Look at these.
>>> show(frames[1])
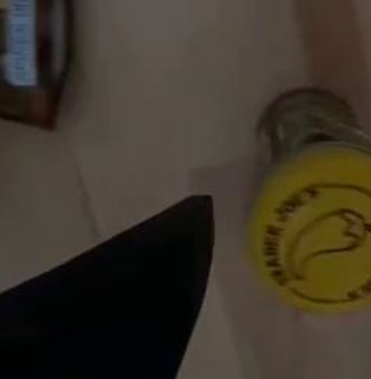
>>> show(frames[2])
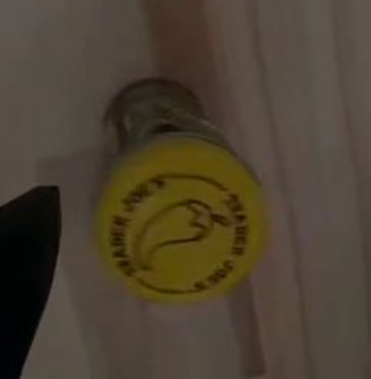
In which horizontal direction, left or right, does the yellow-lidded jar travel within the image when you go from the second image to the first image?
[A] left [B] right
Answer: B
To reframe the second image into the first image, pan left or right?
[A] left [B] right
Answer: A
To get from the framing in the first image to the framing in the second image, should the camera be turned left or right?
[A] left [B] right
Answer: B
